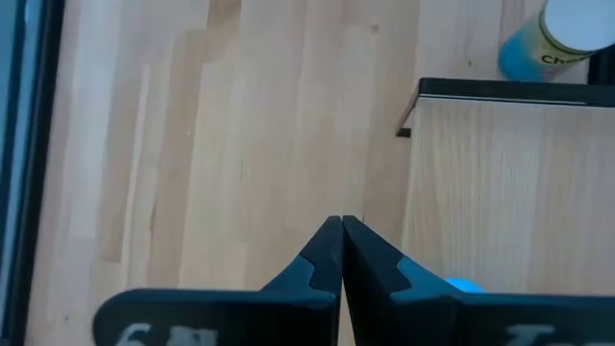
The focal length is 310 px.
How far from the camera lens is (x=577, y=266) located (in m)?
0.215

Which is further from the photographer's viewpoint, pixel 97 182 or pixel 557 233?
pixel 97 182

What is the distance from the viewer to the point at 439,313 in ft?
0.133

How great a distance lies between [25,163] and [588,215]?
0.665 meters

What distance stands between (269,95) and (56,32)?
35.6 centimetres

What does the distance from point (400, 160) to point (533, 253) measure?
0.185m

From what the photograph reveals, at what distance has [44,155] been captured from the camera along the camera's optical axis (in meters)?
0.469

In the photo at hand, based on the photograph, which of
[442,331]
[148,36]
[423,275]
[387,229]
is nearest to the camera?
[442,331]

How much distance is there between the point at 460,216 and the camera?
0.229 m

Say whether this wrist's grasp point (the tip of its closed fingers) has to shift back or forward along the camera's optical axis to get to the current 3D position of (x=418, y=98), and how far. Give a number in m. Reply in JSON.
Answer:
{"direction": "forward", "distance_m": 0.125}

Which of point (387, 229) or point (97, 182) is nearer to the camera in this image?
point (387, 229)

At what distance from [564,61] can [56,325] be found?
71.7 cm

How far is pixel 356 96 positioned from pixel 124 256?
1.291 ft

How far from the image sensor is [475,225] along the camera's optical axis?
22.8cm

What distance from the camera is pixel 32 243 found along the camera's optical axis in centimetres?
46.4

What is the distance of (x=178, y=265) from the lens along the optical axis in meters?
0.427

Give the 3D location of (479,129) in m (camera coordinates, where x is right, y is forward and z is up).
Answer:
(0.125, 0.228, 0.035)

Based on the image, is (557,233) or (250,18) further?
(250,18)

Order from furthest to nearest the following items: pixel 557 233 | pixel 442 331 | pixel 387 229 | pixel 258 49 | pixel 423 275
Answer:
pixel 258 49
pixel 387 229
pixel 557 233
pixel 423 275
pixel 442 331

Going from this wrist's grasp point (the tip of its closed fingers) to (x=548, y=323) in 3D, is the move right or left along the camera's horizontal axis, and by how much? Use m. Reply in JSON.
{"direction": "right", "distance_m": 0.017}

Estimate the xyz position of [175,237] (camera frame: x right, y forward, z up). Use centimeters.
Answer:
(-18.7, 43.0, -8.6)

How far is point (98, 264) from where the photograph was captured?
1.472ft

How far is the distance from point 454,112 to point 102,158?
1.544ft

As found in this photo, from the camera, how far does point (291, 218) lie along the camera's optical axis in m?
0.403

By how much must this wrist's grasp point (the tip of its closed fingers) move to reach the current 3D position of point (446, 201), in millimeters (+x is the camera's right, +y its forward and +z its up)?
(92, 122, 0)

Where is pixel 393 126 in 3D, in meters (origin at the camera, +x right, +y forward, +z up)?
(0.103, 0.386, 0.062)

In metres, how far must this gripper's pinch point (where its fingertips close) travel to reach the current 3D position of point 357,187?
0.285
